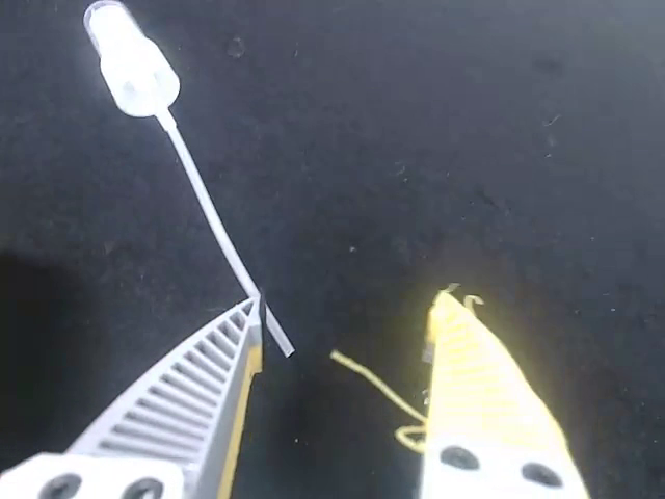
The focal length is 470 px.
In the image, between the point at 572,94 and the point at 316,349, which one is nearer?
the point at 316,349

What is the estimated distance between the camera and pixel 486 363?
10.3 cm

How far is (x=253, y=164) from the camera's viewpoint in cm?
21.2

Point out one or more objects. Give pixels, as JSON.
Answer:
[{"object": "loose yellow thread", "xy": [382, 388]}]

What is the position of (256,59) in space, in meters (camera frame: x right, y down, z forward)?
(-0.033, -0.095, 0.245)

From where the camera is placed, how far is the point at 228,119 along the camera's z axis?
0.724 feet

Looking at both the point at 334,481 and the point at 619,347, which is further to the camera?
the point at 619,347

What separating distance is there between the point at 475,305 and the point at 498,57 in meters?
0.185

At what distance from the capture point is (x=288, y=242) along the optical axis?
197mm

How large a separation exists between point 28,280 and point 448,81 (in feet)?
0.781

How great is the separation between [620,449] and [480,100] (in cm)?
19.2

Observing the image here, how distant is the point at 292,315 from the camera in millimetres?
182

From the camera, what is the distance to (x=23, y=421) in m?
0.141

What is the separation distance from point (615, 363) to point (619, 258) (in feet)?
0.200

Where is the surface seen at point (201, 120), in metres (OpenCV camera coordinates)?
(-0.054, -0.056, 0.216)

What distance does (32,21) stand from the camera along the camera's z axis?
217 millimetres

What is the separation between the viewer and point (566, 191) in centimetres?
25.9

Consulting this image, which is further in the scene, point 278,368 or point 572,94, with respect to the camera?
point 572,94
